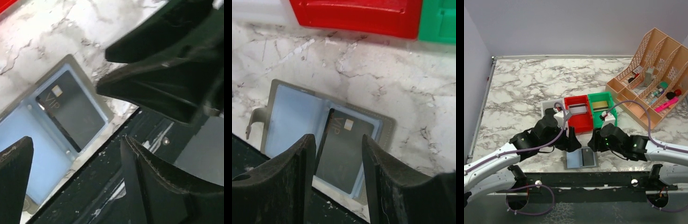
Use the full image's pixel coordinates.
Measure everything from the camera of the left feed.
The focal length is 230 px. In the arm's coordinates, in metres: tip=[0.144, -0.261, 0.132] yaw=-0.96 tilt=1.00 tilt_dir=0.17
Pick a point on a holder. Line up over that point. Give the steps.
Holder: at (45, 152)
Where the gripper would land: (24, 130)
Offset right in the picture ≈ 0.022 m
Offset up in the picture ≈ -0.025 m
Picture right, in the arm's axes = (cos(yaw), sin(yaw)) = (cos(-0.96), sin(-0.96)) = (0.574, -0.819)
Picture up, in the arm's axes = (-sin(yaw), cos(yaw)) = (0.819, 0.574)
Move = offset right × picture right + offset up × picture up = 0.022 × (0.574, -0.819) + (-0.025) × (0.819, 0.574) = (-0.008, -0.032) m
New position = tip + move = (0.144, -0.261) + (-0.008, -0.032) = (0.136, -0.293) m
Length of the move = √((-0.008)² + (-0.032)²) = 0.033 m
Lined up to begin with (within 0.02 m)? 0.033 ≥ 0.02, so no
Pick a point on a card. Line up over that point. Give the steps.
Card: at (72, 110)
Where the gripper would land: (24, 130)
Offset right in the picture ≈ 0.057 m
Offset up in the picture ≈ 0.021 m
Picture right, in the arm's axes = (cos(yaw), sin(yaw)) = (cos(-0.96), sin(-0.96)) = (0.574, -0.819)
Picture up, in the arm's axes = (-sin(yaw), cos(yaw)) = (0.819, 0.574)
Move = offset right × picture right + offset up × picture up = 0.057 × (0.574, -0.819) + 0.021 × (0.819, 0.574) = (0.050, -0.035) m
New position = tip + move = (0.144, -0.261) + (0.050, -0.035) = (0.194, -0.296) m
Length of the move = √(0.050² + (-0.035)²) = 0.061 m
Lined up to begin with (within 0.02 m)? 0.061 ≥ 0.02, so no
